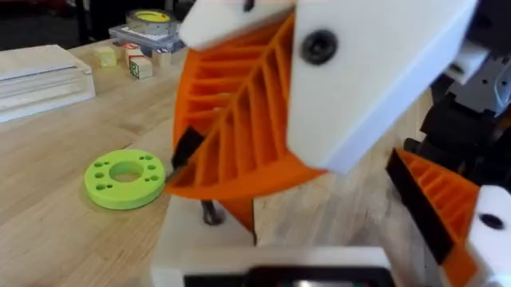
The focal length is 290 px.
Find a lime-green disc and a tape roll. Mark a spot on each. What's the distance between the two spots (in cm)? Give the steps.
Lime-green disc: at (124, 175), depth ≈ 36.3 cm
Tape roll: at (149, 21), depth ≈ 66.2 cm
Difference across the image ≈ 33.1 cm
Depth difference = 66.2 − 36.3 = 29.9 cm
Total distance = √(difference across the image² + depth difference²) = √(33.1² + 29.9²) = 44.6 cm
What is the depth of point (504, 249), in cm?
15.3
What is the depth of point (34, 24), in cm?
276.7
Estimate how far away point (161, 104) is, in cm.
51.4
